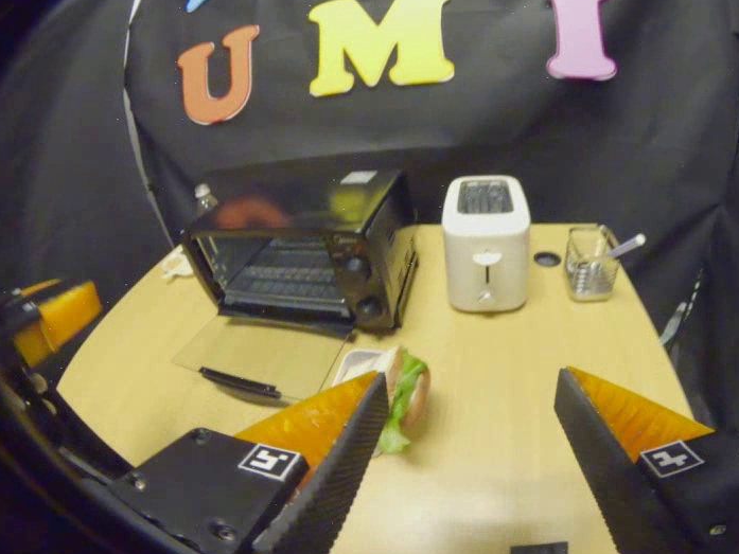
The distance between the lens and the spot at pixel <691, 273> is 26.0 inches.
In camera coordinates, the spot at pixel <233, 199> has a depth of 24.6 inches.
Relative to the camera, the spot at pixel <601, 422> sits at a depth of 3.3 inches.
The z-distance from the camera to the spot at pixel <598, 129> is 22.3 inches.
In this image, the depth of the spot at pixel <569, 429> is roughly 4.2 inches.
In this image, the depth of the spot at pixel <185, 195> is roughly 41.0 inches.
